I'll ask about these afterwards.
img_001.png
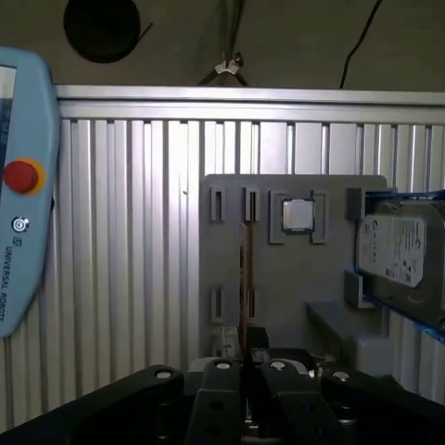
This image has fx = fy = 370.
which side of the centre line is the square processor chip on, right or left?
Right
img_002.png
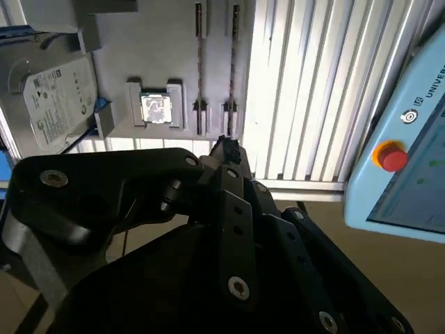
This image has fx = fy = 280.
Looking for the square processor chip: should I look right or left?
Left
